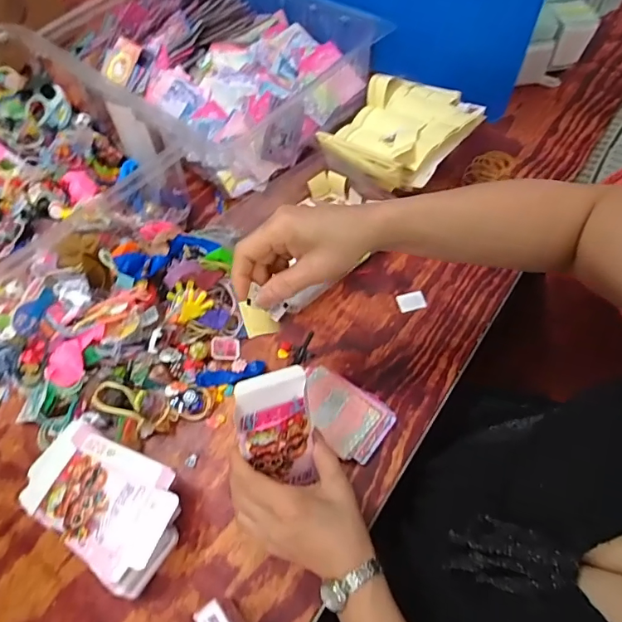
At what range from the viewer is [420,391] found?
0.527 meters

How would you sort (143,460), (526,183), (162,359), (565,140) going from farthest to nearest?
(565,140) > (162,359) > (143,460) > (526,183)

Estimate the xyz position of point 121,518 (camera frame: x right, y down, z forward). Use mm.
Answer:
(-172, 189, 427)

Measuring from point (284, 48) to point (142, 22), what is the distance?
23.2 cm

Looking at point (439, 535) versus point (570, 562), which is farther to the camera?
point (439, 535)

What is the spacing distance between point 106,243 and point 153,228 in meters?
0.059

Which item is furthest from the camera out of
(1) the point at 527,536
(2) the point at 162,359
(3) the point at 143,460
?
(2) the point at 162,359

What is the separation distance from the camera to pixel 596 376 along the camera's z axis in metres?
0.698

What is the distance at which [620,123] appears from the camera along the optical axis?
946mm

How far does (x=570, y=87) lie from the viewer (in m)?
0.757

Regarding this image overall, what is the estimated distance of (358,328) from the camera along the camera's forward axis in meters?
0.568

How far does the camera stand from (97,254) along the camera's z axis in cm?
56.7

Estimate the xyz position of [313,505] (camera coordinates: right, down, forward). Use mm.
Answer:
(2, 154, 371)

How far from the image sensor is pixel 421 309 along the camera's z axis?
57.6cm

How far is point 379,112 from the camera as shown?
67.7 centimetres

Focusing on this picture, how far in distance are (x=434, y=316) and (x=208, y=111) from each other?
43.2 centimetres

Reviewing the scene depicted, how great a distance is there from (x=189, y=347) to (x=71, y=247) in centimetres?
18.7

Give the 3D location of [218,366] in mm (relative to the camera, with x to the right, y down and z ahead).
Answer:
(-109, 66, 554)

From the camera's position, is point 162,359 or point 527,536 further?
point 162,359

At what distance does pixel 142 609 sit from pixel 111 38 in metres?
0.778

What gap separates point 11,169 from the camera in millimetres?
639

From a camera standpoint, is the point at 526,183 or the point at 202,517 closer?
the point at 526,183

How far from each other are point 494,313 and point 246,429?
34.4 centimetres
